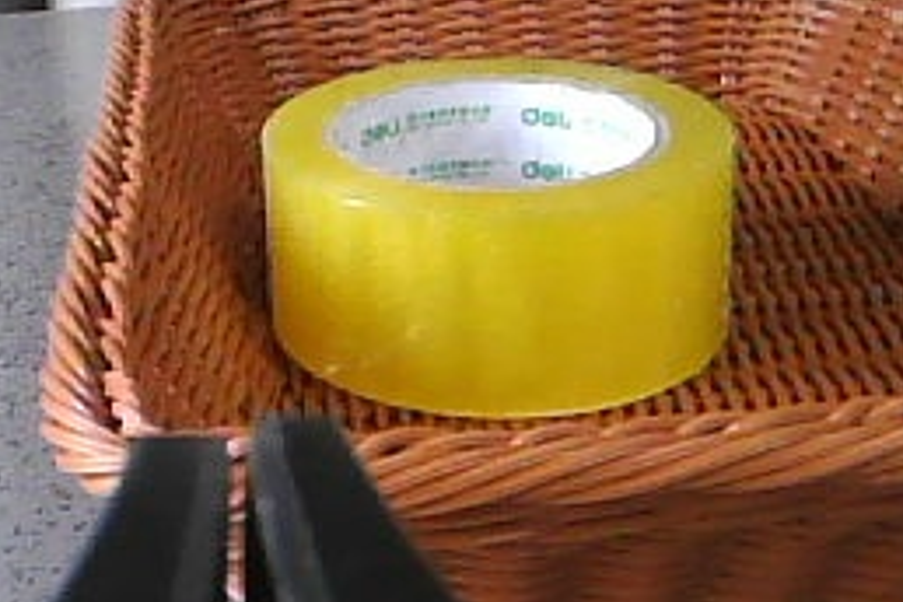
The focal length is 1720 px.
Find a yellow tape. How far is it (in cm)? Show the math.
Position in the image: (495, 229)
Opposite edges: (271, 238), (729, 238)
Apparent size = 729 - 271 = 458 px
Real size ~ 10.2 cm
Depth = focal length * real size / apparent size = 1720 * 10.2 / 458 = 38.3 cm
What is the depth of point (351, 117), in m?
0.42
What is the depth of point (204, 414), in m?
0.35
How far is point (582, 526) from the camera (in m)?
0.27
